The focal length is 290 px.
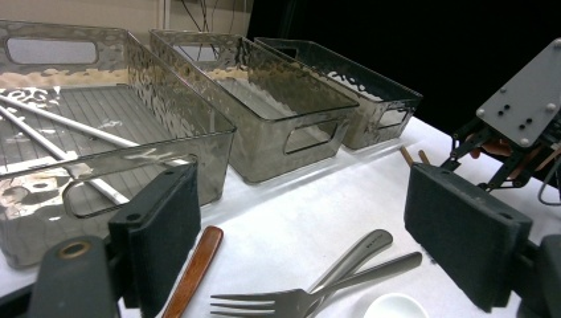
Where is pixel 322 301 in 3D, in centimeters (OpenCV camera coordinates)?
(3.0, 10.3, 20.8)

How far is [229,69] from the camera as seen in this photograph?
0.513m

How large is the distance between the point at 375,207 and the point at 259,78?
29.7 cm

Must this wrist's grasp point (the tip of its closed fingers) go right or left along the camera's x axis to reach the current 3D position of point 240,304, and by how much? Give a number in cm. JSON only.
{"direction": "left", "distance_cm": 3.7}

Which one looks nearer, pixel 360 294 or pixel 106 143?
pixel 360 294

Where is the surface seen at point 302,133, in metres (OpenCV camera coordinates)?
(0.031, -0.037, 0.410)

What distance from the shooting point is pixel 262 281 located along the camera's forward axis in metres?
0.210

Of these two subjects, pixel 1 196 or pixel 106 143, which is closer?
pixel 1 196

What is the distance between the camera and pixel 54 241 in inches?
6.91

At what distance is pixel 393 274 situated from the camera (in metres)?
0.246

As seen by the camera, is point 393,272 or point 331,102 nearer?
point 393,272

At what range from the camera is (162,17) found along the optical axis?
1.188 metres

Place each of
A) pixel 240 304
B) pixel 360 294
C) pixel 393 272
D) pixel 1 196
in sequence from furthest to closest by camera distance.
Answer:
pixel 393 272 → pixel 360 294 → pixel 240 304 → pixel 1 196

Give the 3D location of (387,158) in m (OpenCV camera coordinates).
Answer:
(0.155, -0.001, 0.418)

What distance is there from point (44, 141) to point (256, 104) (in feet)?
0.908

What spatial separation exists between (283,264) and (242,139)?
121 mm

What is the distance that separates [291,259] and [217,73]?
14.79 inches

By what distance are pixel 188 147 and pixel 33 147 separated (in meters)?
0.168

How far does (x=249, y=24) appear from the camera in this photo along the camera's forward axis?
1.434 meters

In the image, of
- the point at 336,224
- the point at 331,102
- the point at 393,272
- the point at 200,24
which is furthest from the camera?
the point at 200,24

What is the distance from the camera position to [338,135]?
0.351 m

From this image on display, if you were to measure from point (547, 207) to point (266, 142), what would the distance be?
43.5 cm

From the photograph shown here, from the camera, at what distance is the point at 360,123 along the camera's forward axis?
380 millimetres

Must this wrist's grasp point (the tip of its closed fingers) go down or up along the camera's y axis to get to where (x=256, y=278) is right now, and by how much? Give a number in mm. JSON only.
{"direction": "down", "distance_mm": 80}

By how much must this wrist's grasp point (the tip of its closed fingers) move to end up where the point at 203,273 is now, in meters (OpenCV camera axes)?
(-0.063, 0.072, 0.085)

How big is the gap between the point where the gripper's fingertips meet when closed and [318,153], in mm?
235

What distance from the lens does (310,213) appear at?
282 millimetres
